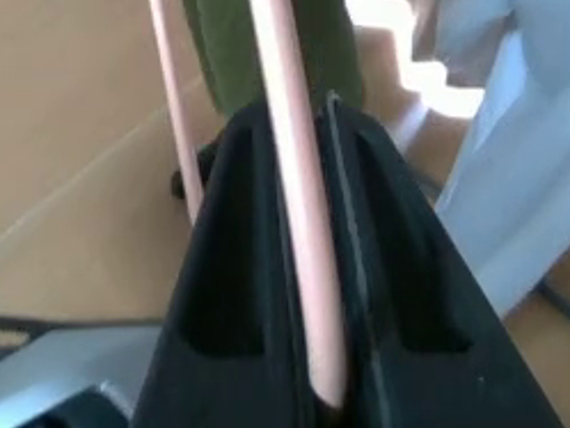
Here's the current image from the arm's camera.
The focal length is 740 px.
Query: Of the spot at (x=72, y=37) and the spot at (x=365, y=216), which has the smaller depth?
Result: The spot at (x=365, y=216) is in front.
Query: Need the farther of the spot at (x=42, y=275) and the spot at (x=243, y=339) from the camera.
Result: The spot at (x=42, y=275).
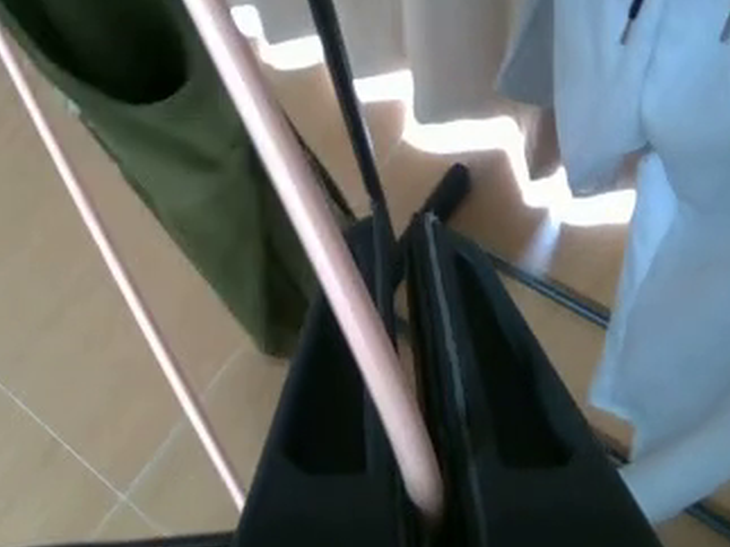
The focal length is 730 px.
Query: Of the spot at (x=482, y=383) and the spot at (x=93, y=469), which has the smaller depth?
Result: The spot at (x=482, y=383) is in front.
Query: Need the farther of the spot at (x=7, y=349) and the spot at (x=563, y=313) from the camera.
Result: The spot at (x=7, y=349).
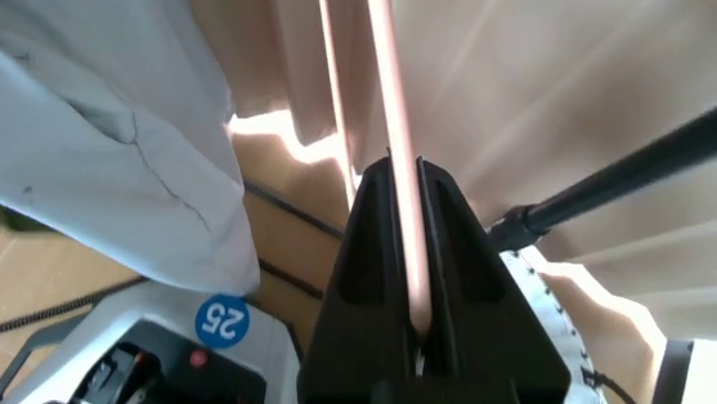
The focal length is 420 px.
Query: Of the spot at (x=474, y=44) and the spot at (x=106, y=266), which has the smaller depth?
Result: The spot at (x=474, y=44) is in front.
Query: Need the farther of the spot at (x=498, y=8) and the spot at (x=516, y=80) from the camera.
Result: The spot at (x=516, y=80).
